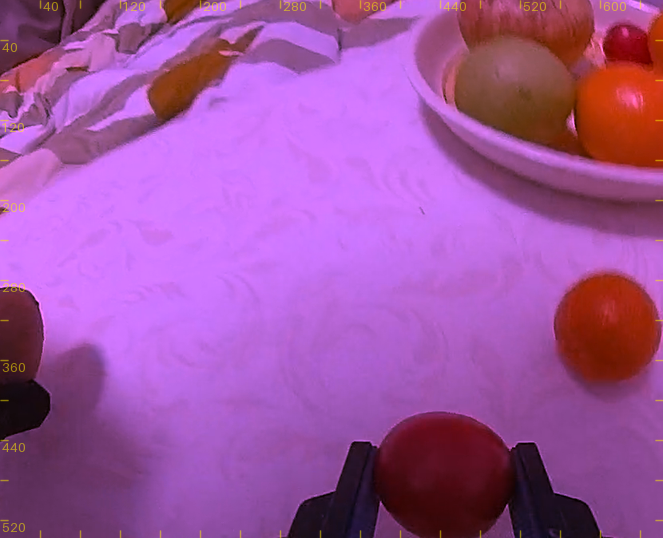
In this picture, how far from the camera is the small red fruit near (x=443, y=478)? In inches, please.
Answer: 3.6 in
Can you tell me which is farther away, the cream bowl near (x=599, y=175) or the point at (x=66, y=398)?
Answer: The point at (x=66, y=398)
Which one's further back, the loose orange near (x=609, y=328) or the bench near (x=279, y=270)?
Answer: The bench
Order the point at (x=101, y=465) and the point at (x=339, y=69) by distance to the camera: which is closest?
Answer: The point at (x=101, y=465)
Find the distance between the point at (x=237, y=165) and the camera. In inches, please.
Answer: 10.2 in
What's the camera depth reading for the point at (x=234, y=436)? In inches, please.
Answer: 6.7 in
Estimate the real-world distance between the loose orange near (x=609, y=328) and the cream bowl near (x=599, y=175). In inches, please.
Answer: 2.5 in
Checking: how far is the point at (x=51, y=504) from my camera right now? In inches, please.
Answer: 6.7 in
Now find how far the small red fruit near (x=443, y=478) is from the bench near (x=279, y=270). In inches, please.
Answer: 5.2 in
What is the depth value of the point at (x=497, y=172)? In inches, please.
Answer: 8.6 in
